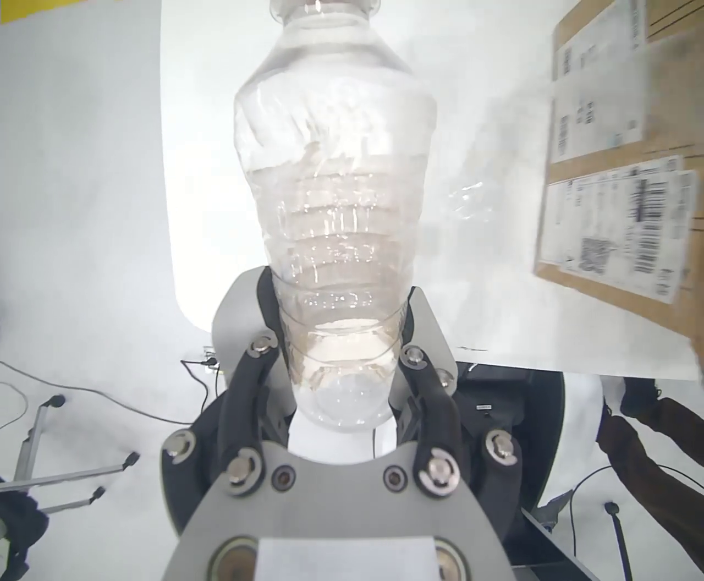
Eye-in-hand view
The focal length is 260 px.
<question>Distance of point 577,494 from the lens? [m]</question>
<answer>1.172 meters</answer>
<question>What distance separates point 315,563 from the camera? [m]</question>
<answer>0.048 meters</answer>
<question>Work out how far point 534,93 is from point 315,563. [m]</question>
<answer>0.355 meters</answer>
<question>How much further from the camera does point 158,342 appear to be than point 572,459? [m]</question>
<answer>0.381 meters</answer>
